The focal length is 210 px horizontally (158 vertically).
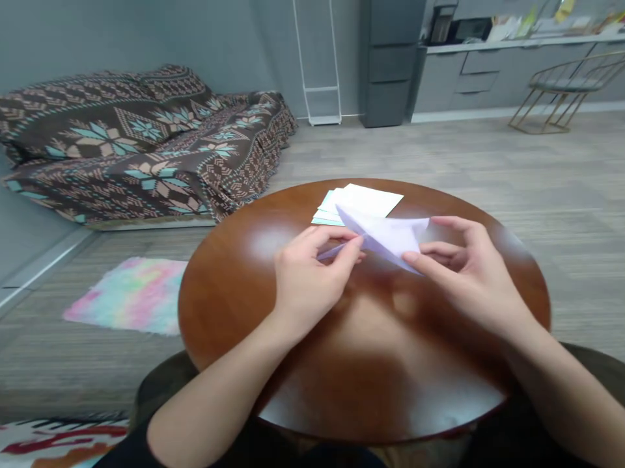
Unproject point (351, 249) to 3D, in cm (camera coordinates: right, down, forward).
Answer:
(3.9, 2.1, 20.2)

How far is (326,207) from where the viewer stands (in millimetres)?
471

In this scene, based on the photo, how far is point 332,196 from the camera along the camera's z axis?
502mm

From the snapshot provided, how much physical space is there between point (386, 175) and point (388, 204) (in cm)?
158.6

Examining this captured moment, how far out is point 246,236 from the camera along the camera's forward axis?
0.439 m

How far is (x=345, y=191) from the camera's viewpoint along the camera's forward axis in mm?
509

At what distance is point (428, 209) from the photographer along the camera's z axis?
422 mm

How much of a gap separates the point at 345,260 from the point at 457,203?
0.395 metres

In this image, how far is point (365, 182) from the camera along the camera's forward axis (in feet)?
1.772

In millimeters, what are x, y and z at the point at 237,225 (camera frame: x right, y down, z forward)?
(-161, -25, 476)

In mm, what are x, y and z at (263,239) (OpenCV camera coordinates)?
(-95, 14, 422)

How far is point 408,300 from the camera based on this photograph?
33.3 cm

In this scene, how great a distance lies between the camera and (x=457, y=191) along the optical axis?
5.656ft

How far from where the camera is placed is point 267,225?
458mm

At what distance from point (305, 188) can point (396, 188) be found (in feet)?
0.767
